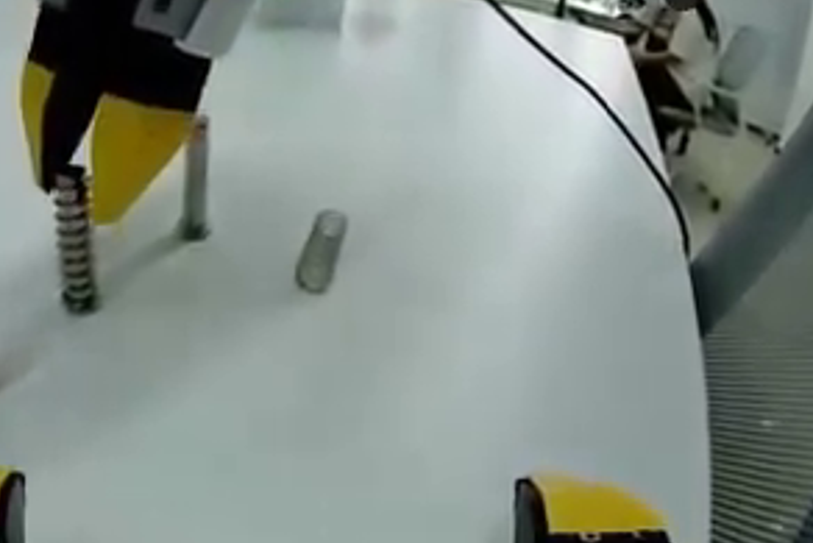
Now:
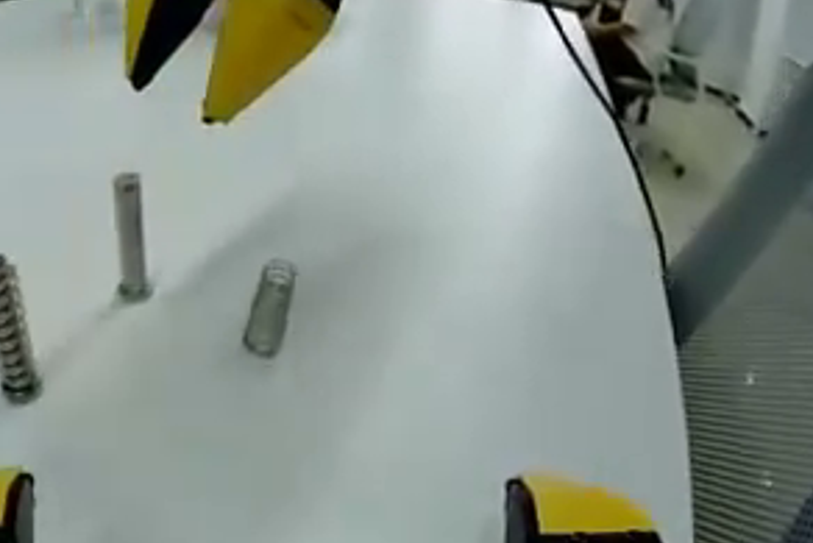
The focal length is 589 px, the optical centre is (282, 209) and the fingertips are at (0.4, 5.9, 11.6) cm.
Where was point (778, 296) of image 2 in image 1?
[796, 291]
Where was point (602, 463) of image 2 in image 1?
[613, 461]
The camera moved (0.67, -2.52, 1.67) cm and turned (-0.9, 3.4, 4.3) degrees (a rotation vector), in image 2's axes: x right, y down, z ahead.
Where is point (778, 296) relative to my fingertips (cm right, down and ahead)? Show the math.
Match in image 1: (796, 291)
Lens distortion: too large to triangulate
Depth ≈ 21.8 cm
Right of the camera ≈ 25.2 cm
Down from the camera ≈ 4.4 cm
Offset = (right, down, depth) - fingertips = (25.2, 4.4, 21.8) - (0.4, 5.9, 11.6) = (24.8, -1.5, 10.2) cm
Between the fingers? no
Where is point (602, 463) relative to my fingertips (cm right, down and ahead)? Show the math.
Match in image 1: (613, 461)
Lens distortion: too large to triangulate
Depth ≈ 18.1 cm
Right of the camera ≈ 11.9 cm
Down from the camera ≈ 9.5 cm
Offset = (right, down, depth) - fingertips = (11.9, 9.5, 18.1) - (0.4, 5.9, 11.6) = (11.5, 3.6, 6.5) cm
Between the fingers? no
